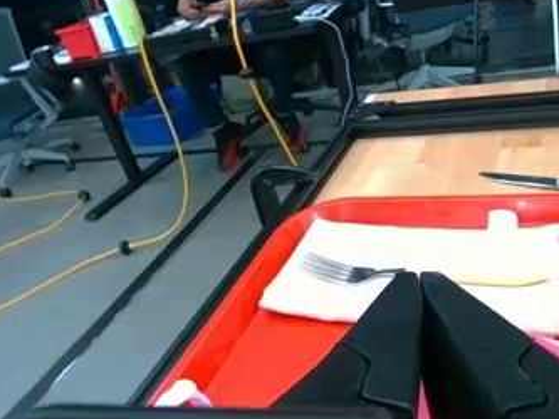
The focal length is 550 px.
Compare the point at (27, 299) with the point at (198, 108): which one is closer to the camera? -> point at (27, 299)
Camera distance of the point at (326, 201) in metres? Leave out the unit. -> 0.56
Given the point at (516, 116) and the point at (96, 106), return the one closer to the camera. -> point at (516, 116)
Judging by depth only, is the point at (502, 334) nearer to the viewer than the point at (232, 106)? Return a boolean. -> true
